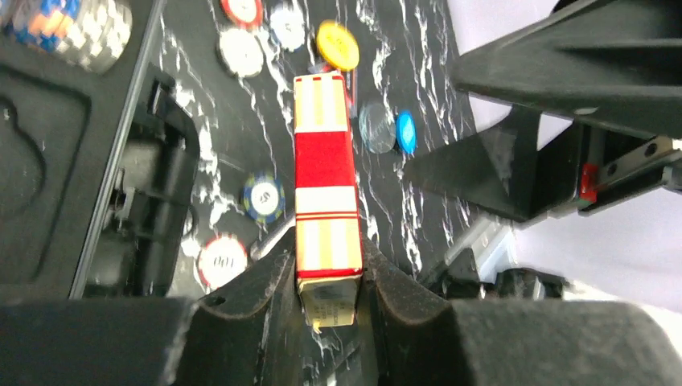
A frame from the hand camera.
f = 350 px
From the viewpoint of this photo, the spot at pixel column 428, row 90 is 53 centimeters away.
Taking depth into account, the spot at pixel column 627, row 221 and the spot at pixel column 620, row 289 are 13 centimeters apart.
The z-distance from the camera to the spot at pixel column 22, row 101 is 15 centimeters.
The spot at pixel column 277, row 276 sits 9 centimeters from the camera.
